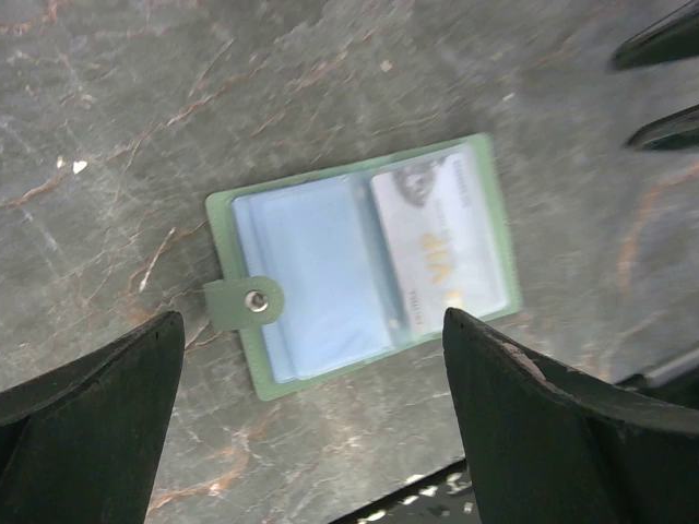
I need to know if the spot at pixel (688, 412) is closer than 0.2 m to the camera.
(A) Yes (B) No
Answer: (A)
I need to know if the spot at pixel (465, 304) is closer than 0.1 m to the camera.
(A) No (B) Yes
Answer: (A)
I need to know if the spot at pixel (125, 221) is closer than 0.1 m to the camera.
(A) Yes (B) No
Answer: (B)
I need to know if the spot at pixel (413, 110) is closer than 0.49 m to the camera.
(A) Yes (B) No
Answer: (A)
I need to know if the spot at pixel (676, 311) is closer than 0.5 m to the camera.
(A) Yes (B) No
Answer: (A)
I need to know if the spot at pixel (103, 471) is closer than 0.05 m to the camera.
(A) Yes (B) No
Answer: (B)
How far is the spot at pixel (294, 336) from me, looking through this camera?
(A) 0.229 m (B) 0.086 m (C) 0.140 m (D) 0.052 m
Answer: (A)
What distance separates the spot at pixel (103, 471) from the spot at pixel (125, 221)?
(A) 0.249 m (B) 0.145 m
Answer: (B)
